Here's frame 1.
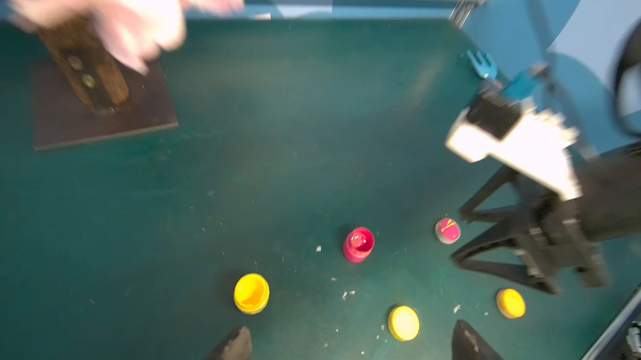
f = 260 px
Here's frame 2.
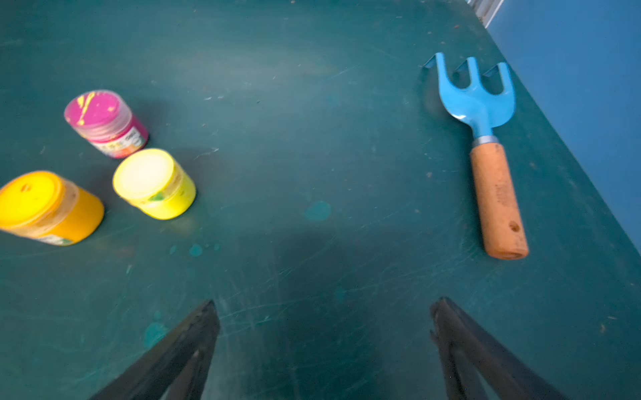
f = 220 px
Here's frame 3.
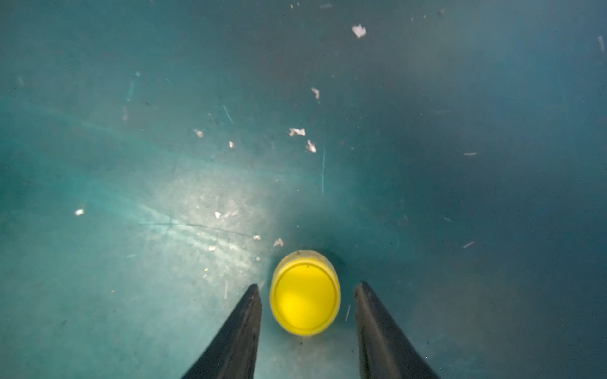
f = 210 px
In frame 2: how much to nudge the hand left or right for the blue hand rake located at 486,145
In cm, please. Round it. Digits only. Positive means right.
13
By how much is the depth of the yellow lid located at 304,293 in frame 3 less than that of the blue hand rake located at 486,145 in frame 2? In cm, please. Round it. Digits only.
9
